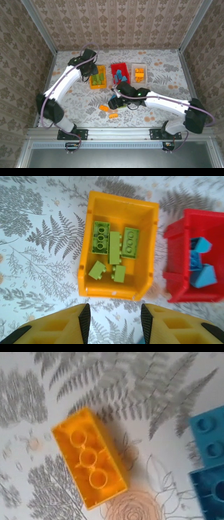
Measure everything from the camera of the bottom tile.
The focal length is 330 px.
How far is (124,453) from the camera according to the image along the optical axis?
232 mm

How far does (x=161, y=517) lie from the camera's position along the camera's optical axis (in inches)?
8.52

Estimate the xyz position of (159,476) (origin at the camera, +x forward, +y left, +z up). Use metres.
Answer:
(0.221, -0.031, -0.027)

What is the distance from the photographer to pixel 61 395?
257mm

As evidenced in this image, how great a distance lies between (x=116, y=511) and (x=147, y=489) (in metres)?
0.027

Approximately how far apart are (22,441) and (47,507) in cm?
5.9

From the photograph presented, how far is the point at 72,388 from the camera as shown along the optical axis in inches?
10.02

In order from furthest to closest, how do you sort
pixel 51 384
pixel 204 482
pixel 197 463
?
pixel 51 384 → pixel 197 463 → pixel 204 482

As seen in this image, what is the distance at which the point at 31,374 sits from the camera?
270 mm

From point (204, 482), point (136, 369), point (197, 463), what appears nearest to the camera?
point (204, 482)

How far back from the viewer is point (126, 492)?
0.227 metres

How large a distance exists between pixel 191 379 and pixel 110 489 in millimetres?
91

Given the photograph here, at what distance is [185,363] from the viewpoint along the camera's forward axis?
228 millimetres

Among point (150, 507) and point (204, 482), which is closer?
point (204, 482)

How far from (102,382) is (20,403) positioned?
73 millimetres

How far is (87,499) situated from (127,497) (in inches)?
1.20

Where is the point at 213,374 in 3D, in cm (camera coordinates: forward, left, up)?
(22.1, -6.5, 3.9)

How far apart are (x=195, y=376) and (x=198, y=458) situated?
0.180 feet

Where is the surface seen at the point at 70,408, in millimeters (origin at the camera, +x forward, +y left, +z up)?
(252, 33, 21)

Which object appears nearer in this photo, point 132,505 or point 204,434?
point 204,434

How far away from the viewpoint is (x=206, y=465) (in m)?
0.193

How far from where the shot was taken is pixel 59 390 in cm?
25.8
